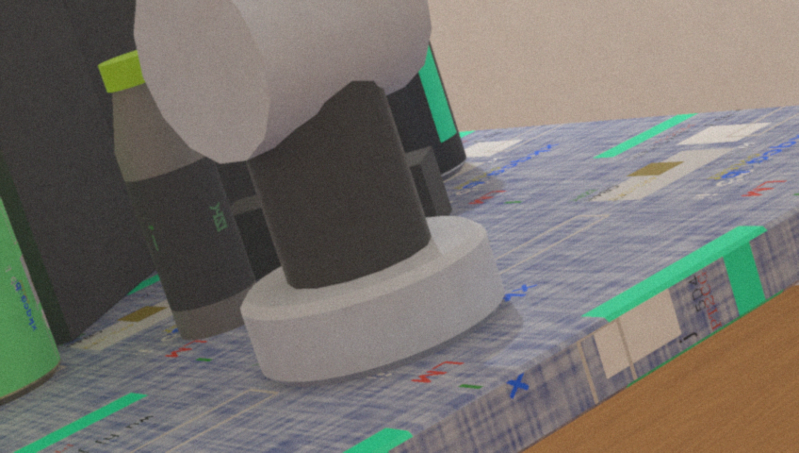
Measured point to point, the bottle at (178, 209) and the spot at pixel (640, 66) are 275.1 cm apart.
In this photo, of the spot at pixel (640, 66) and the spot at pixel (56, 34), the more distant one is the spot at pixel (640, 66).
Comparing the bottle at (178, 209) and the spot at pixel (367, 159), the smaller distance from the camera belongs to the spot at pixel (367, 159).
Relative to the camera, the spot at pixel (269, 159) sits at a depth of 74.7 cm.
